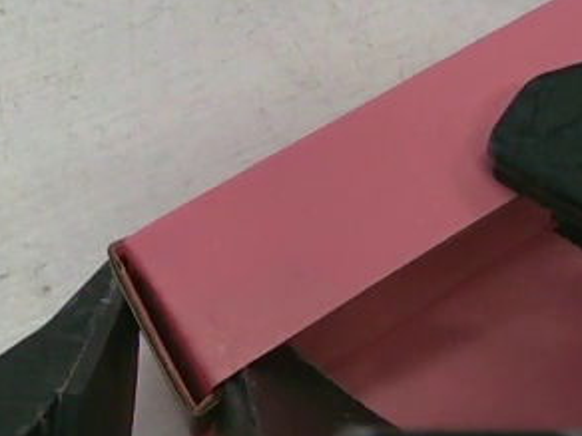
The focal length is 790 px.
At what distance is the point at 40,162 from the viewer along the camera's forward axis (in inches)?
7.24

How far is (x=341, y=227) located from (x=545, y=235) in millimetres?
92

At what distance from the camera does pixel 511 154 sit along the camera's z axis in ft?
0.338

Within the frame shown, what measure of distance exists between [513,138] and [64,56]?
12.8 centimetres

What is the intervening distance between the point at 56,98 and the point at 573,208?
0.132 metres

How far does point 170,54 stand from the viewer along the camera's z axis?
198 millimetres

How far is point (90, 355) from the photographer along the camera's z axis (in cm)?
9.7

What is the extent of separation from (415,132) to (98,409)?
0.188ft

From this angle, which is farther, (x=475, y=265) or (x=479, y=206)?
(x=475, y=265)

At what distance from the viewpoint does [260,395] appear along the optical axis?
8.8 cm

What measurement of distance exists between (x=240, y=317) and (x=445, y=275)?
8.1 cm

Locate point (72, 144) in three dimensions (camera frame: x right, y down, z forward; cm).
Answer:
(-5.3, -1.8, 18.7)

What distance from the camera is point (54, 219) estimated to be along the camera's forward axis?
18.0cm

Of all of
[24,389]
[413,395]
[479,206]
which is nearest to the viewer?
[24,389]

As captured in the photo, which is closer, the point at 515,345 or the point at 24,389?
the point at 24,389

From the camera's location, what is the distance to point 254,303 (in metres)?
0.107

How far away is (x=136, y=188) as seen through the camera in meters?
0.185

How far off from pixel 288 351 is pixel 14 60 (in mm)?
123

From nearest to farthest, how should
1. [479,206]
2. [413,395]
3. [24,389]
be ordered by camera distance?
[24,389] < [479,206] < [413,395]

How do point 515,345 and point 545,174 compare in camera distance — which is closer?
point 545,174

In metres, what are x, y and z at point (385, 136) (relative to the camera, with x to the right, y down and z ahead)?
(0.013, -0.012, 0.112)

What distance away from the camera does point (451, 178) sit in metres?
0.110

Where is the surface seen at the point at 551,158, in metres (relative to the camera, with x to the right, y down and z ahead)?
(0.032, -0.007, 0.101)
